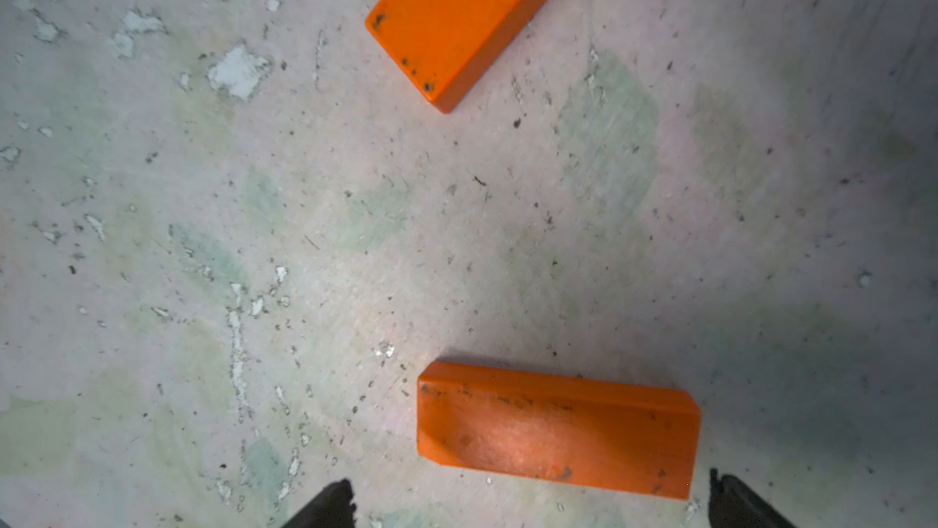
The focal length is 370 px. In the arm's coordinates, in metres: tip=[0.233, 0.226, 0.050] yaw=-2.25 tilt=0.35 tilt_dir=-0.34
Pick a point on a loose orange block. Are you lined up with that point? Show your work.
Loose orange block: at (560, 432)
Where the gripper would land: (533, 445)
Error right in the image ≈ 0.009 m
Error up in the image ≈ 0.005 m
Image right, in the arm's axes = (cos(yaw), sin(yaw)) = (cos(-2.25), sin(-2.25)) = (-0.628, -0.778)
Image up, in the arm's axes = (-sin(yaw), cos(yaw)) = (0.778, -0.628)
Move = error right × image right + error up × image up = 0.009 × (-0.628, -0.778) + 0.005 × (0.778, -0.628) = (-0.002, -0.010) m
New position = tip + move = (0.233, 0.226) + (-0.002, -0.010) = (0.231, 0.216) m
Distance to move = √((-0.002)² + (-0.010)²) = 0.010 m
Lined up (within 0.02 m)? 0.010 < 0.02, so yes
